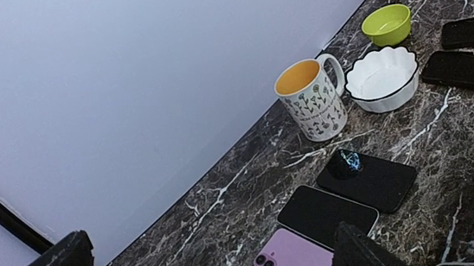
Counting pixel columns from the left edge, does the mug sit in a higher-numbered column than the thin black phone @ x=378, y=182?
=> No.
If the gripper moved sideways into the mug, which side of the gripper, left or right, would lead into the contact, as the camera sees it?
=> Right.
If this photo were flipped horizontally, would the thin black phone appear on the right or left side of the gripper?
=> Left.
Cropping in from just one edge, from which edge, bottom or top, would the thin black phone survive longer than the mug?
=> Top.
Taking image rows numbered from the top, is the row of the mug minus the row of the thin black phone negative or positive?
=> Negative.
